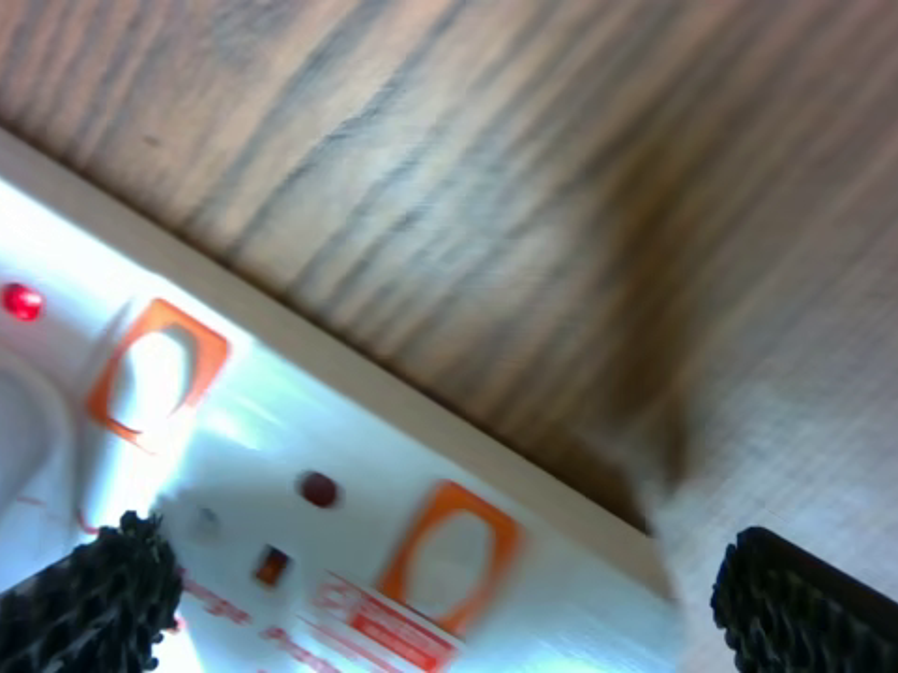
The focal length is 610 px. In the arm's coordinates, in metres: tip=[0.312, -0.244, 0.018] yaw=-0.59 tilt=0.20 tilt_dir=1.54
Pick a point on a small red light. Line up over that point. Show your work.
Small red light: at (23, 301)
Going straight down, the gripper lands at: (459, 556)
Offset right in the image: about -0.067 m
Offset up in the image: about 0.039 m
Image right, in the arm's axes = (cos(yaw), sin(yaw)) = (cos(-0.59), sin(-0.59)) = (0.831, -0.556)
Image up, in the arm's axes = (-sin(yaw), cos(yaw)) = (0.556, 0.831)
Move = offset right * image right + offset up * image up = -0.067 * (0.831, -0.556) + 0.039 * (0.556, 0.831) = (-0.034, 0.070) m
Target = tip + move = (0.312, -0.244) + (-0.034, 0.070) = (0.278, -0.174) m
Length of the move = sqrt((-0.034)^2 + 0.070^2) = 0.078 m
Lined up before the move (within 0.02 m)? 0.078 >= 0.02, so no
